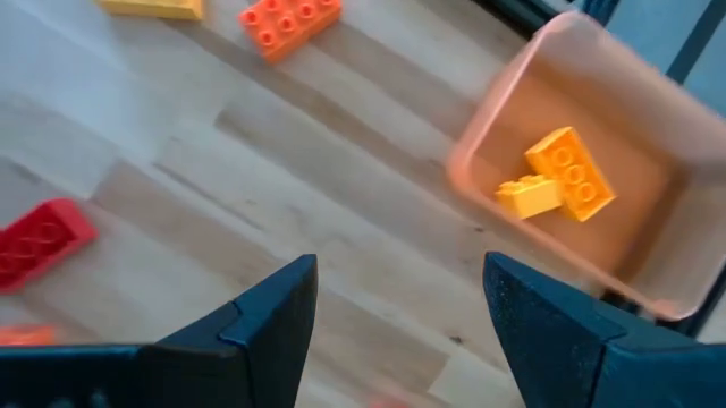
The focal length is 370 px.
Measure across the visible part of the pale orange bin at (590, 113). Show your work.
Physical size ~ 14.0 cm
Edge pixels: (557, 256), (670, 79)
Size in the image = sqrt((670 - 557)**2 + (256 - 79)**2) = 210 px
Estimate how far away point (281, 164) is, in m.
0.273
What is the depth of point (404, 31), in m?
0.280
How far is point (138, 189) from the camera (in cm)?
26.0
